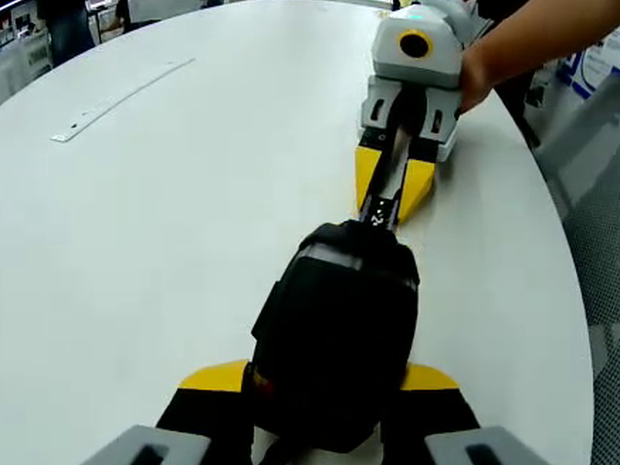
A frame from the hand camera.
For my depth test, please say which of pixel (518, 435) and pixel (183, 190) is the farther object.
Pixel (183, 190).
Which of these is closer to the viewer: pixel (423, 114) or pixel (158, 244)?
Pixel (158, 244).
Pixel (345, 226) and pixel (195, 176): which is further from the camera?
Pixel (195, 176).
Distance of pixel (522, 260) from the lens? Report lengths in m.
0.197 m.
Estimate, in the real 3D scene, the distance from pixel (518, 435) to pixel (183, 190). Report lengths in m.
0.288 m.
